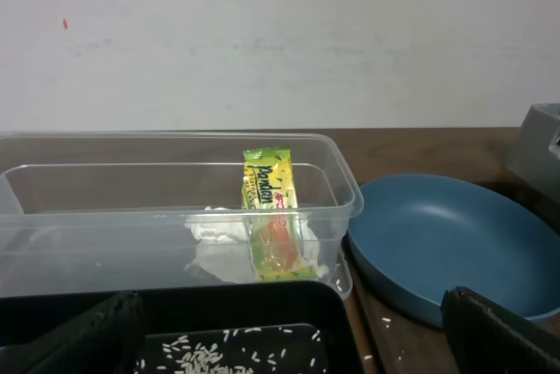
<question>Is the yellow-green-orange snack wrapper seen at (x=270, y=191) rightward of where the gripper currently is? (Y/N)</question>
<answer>N</answer>
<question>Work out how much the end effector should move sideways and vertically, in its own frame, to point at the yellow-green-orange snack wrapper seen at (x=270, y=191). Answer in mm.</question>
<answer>left 20, then down 70</answer>
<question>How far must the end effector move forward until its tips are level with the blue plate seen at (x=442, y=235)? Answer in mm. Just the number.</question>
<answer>242</answer>
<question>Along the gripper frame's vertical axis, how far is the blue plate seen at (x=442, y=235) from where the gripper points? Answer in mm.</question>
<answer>down 140</answer>
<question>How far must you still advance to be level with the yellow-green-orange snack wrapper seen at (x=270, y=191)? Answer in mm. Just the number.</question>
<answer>210</answer>
